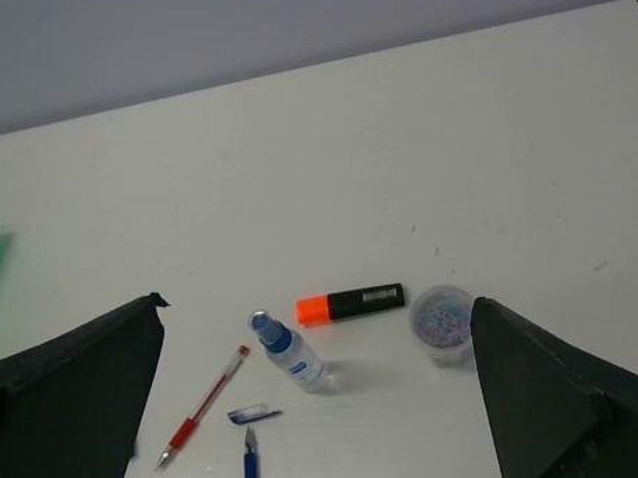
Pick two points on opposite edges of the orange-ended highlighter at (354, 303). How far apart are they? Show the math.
Actual size ≈ 10.4 cm
Endpoints: (298, 314), (404, 294)
Size in pixels = √((404 - 298)² + (314 - 294)²) = 108 px
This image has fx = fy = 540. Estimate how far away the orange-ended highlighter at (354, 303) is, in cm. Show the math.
Depth = focal length · actual size / size in pixels = 540 · 10.4 / 108 = 52.0 cm
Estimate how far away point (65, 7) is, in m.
0.696
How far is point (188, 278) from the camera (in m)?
0.609
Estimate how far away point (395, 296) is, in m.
0.515
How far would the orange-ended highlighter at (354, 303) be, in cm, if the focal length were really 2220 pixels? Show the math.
Depth = focal length · actual size / size in pixels = 2220 · 10.4 / 108 = 213.8 cm
